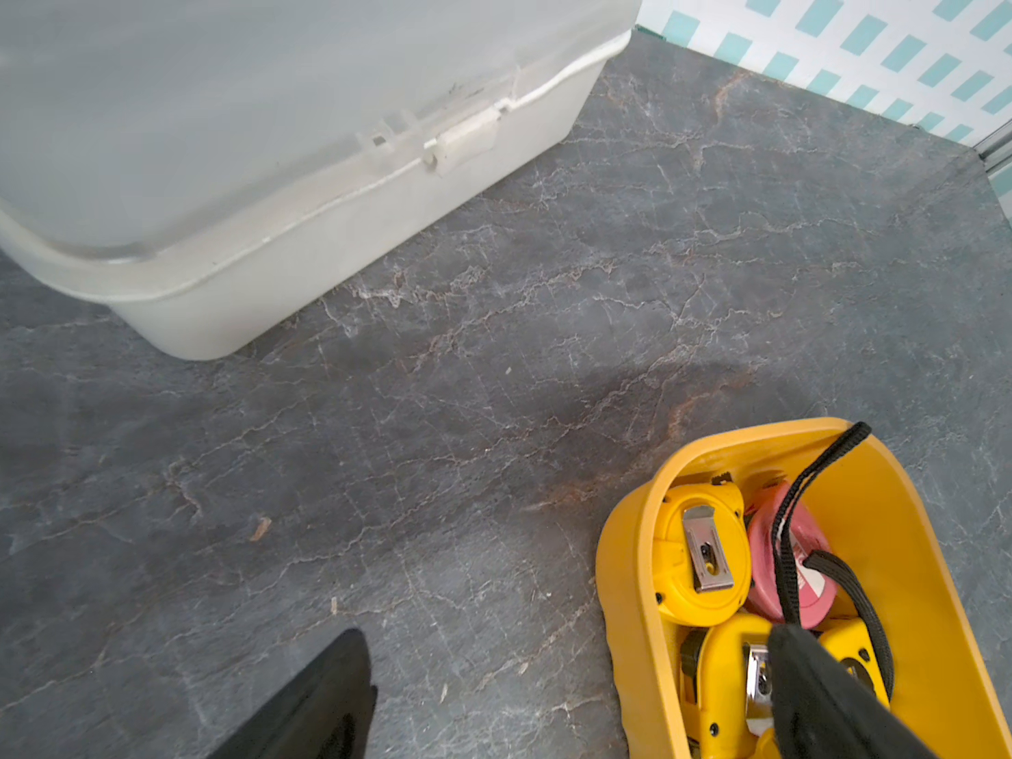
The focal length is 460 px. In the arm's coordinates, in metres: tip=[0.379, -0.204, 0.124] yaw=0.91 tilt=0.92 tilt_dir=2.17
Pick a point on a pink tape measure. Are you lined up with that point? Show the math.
Pink tape measure: pixel (807, 537)
Spot straight below the gripper: (465, 629)
Offset right in the image ≈ 0.174 m
Offset up in the image ≈ 0.039 m
Image right, in the arm's axes = (cos(yaw), sin(yaw)) = (cos(0.91), sin(0.91)) = (0.614, 0.790)
Image up, in the arm's axes = (-sin(yaw), cos(yaw)) = (-0.790, 0.614)
Move = offset right × image right + offset up × image up = 0.174 × (0.614, 0.790) + 0.039 × (-0.790, 0.614) = (0.076, 0.161) m
Target = tip + move = (0.379, -0.204) + (0.076, 0.161) = (0.455, -0.043) m
Distance to move = √(0.076² + 0.161²) = 0.178 m
Lined up (within 0.02 m)? 0.178 ≥ 0.02, so no
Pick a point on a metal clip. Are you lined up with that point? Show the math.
Metal clip: pixel (697, 520)
Spot straight below the gripper: (465, 629)
Offset right in the image ≈ 0.096 m
Offset up in the image ≈ 0.042 m
Image right, in the arm's axes = (cos(yaw), sin(yaw)) = (cos(0.91), sin(0.91)) = (0.614, 0.790)
Image up, in the arm's axes = (-sin(yaw), cos(yaw)) = (-0.790, 0.614)
Move = offset right × image right + offset up × image up = 0.096 × (0.614, 0.790) + 0.042 × (-0.790, 0.614) = (0.026, 0.102) m
Target = tip + move = (0.379, -0.204) + (0.026, 0.102) = (0.405, -0.102) m
Distance to move = √(0.026² + 0.102²) = 0.105 m
Lined up (within 0.02 m)? 0.105 ≥ 0.02, so no
